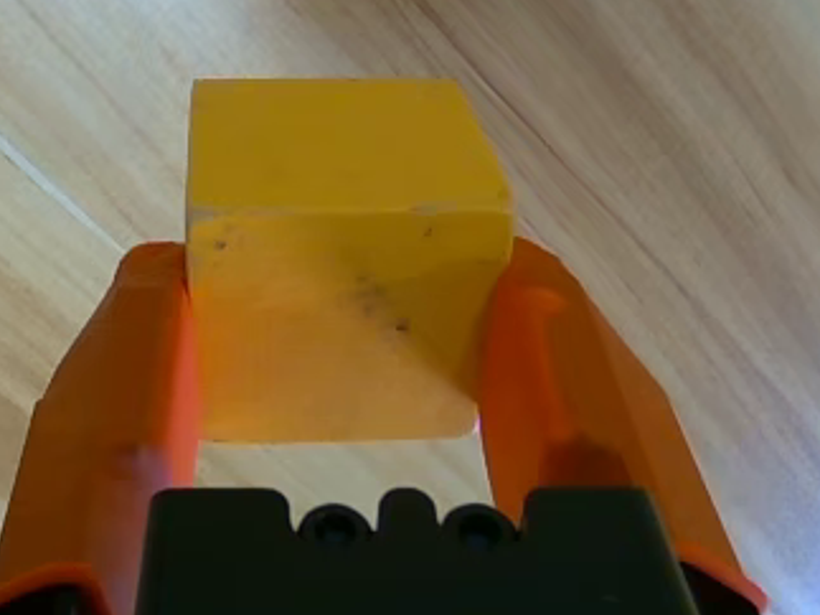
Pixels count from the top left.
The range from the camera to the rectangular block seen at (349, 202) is 0.125m.
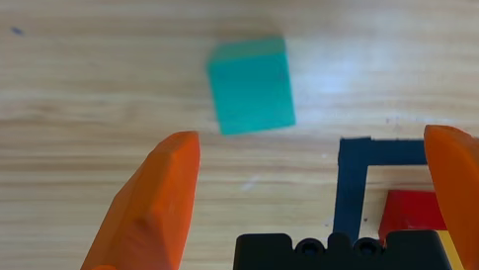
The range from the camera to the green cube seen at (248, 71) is 0.191m.
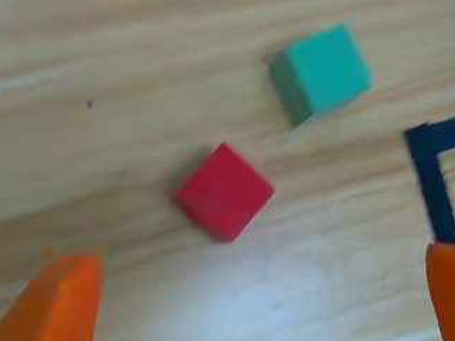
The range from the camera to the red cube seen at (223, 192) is 0.300m.
